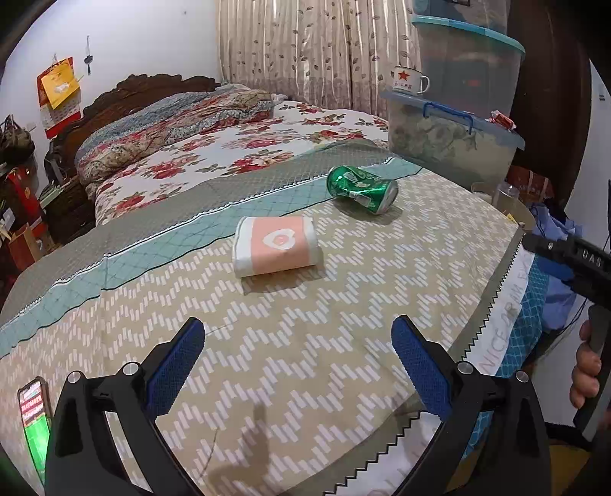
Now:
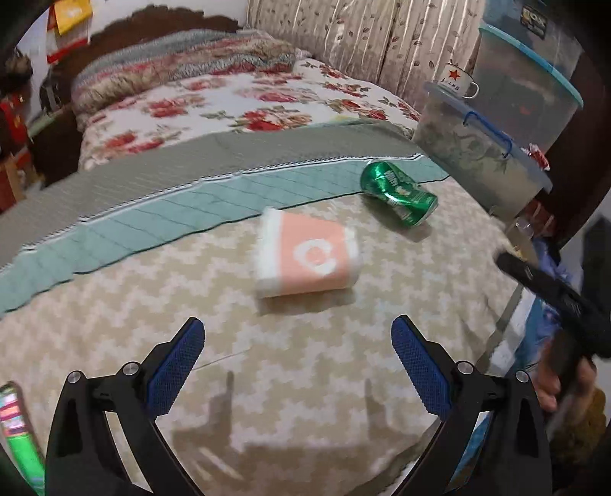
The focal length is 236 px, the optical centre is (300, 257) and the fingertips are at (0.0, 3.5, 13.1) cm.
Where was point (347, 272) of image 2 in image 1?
[306, 245]
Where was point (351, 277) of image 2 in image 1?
[310, 248]
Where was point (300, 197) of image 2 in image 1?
[279, 211]
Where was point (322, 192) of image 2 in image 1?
[297, 205]
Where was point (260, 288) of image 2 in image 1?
[237, 268]
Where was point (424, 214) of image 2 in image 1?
[383, 197]
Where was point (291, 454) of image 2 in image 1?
[276, 408]
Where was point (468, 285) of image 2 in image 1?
[448, 249]
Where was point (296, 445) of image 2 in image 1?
[280, 399]
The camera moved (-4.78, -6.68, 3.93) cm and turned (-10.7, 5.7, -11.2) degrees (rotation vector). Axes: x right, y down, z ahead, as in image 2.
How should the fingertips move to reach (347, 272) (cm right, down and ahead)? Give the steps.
In image 1: (306, 245)
Lens distortion: small
Without the rotation = (306, 245) rotated by (10.7, -5.7, 11.2) degrees = (289, 199)
Disparity in y = 199 − 272 = -73 px
Pixels from centre = 199 − 257 = -58 px
Depth = (focal length × move down − pixels from centre × move ahead) ÷ disparity = (236 × (-6.68) − (-58) × 3.93) ÷ (-73) = (-1576.48 − (-227.94)) ÷ (-73) = -1348.54 ÷ (-73) = 18.5 cm
Right of the camera = (x − centre x) × depth ÷ focal length = (347 − 300) × 18.5 ÷ 236 = 3.7 cm
Down from the camera = (y − centre y) × depth ÷ focal length = (272 − 257) × 18.5 ÷ 236 = 1.2 cm
From the fingertips = (right, down, depth) − fingertips = (3.7, 1.2, 18.5) − (0.0, 3.5, 13.1) = (3.7, -2.3, 5.4) cm
If I closed now, would that point be between the fingertips? no
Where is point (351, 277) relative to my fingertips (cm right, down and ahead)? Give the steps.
In image 1: (310, 248)
Lens distortion: small
Without the rotation = (310, 248) rotated by (10.7, -5.7, 11.2) degrees = (293, 203)
Disparity in y = 203 − 277 = -74 px
Pixels from centre = 203 − 257 = -54 px
Depth = (focal length × move down − pixels from centre × move ahead) ÷ disparity = (236 × (-6.68) − (-54) × 3.93) ÷ (-74) = (-1576.48 − (-212.22)) ÷ (-74) = -1364.26 ÷ (-74) = 18.4 cm
Right of the camera = (x − centre x) × depth ÷ focal length = (351 − 300) × 18.4 ÷ 236 = 4.0 cm
Down from the camera = (y − centre y) × depth ÷ focal length = (277 − 257) × 18.4 ÷ 236 = 1.6 cm
From the fingertips = (right, down, depth) − fingertips = (4.0, 1.6, 18.4) − (0.0, 3.5, 13.1) = (4.0, -1.9, 5.3) cm
If I closed now, would that point be between the fingertips? no
